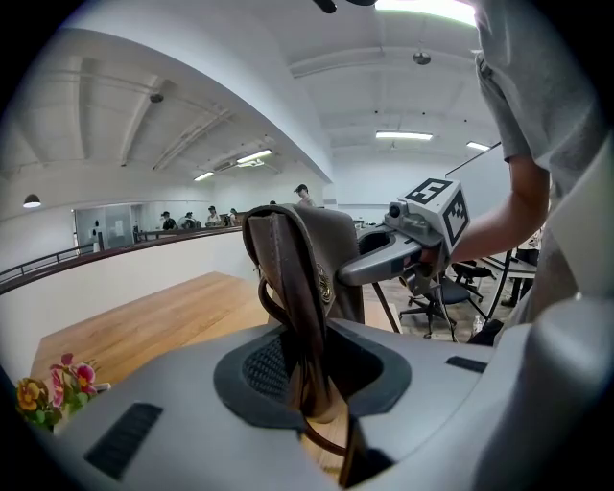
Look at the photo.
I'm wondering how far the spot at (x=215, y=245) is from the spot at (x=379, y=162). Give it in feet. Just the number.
15.2

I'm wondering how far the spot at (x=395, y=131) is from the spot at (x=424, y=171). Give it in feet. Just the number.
6.5

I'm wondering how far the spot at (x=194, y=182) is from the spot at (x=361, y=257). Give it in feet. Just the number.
23.5

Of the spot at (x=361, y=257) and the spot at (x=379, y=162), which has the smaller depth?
spot at (x=361, y=257)

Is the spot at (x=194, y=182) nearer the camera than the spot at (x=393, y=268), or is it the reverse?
spot at (x=393, y=268)

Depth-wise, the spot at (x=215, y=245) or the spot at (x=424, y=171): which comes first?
spot at (x=215, y=245)

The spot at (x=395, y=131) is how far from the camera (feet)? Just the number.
7.3

